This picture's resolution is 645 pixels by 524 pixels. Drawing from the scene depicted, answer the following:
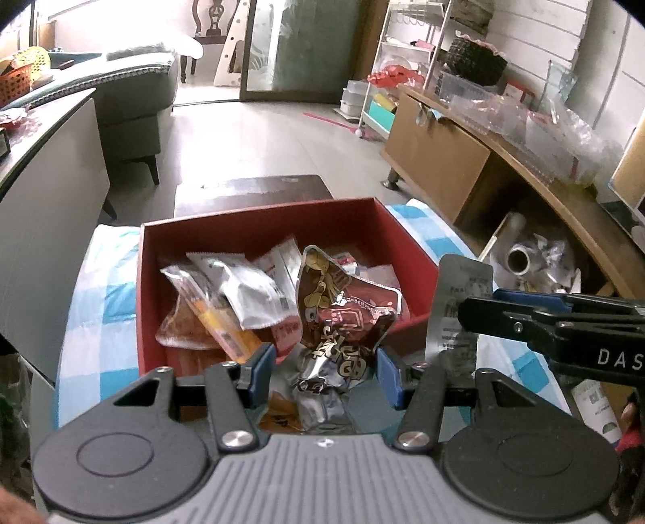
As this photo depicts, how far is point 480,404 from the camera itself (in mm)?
70

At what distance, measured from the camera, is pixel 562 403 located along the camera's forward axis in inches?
11.11

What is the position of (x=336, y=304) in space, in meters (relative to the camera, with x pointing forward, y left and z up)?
(0.152, -0.006, -0.012)

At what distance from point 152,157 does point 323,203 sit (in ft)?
2.483

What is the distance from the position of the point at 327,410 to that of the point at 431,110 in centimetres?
84.2

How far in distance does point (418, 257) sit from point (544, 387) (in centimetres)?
24.7

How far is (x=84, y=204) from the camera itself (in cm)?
47.4

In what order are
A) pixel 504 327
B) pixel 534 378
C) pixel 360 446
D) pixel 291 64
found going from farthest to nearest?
pixel 291 64, pixel 534 378, pixel 504 327, pixel 360 446

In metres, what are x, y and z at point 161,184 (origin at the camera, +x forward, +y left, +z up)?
(0.864, 0.548, 0.321)

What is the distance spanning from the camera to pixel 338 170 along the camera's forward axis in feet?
3.590

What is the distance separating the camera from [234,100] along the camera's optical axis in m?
1.546

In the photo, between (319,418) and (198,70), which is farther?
(198,70)

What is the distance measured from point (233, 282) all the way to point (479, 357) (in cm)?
28.2

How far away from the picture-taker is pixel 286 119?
140.5 cm

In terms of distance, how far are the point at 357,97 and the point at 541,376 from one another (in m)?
1.608

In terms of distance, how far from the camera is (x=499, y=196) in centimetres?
68.4

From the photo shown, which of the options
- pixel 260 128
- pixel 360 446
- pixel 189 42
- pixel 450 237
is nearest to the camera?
pixel 360 446

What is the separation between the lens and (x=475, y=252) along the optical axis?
67.3 centimetres

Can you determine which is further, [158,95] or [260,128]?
[260,128]

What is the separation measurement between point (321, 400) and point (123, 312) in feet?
0.828

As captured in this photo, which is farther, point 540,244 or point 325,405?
point 540,244

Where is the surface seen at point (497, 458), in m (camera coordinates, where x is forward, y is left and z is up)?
(0.048, -0.037, -0.038)

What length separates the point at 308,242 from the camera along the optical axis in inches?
14.34
